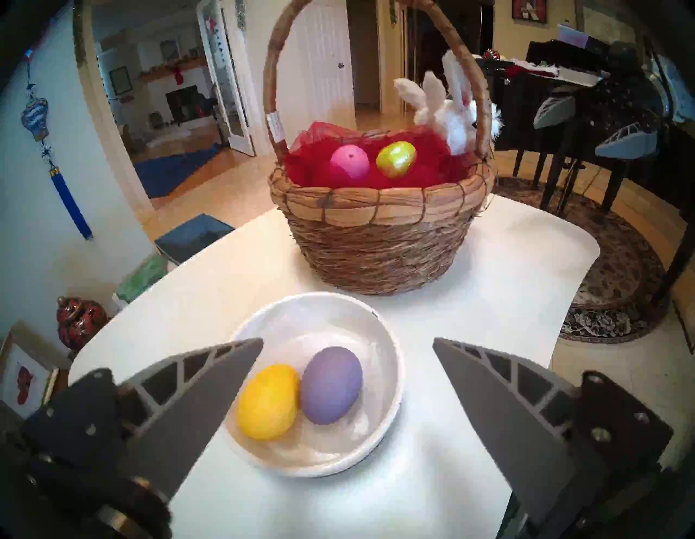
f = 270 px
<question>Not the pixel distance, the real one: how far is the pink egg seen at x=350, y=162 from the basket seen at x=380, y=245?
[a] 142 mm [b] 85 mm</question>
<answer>[b] 85 mm</answer>
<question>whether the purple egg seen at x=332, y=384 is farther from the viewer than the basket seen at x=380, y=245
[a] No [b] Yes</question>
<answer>[a] No</answer>
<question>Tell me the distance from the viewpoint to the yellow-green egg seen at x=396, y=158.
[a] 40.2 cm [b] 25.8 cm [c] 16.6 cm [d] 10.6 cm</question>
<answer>[b] 25.8 cm</answer>
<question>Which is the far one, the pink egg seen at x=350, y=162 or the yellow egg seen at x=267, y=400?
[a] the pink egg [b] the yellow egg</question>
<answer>[a] the pink egg</answer>
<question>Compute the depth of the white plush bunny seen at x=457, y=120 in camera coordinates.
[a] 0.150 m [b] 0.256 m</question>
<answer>[b] 0.256 m</answer>
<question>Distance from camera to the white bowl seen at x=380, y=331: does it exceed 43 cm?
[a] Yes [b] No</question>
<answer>[b] No</answer>
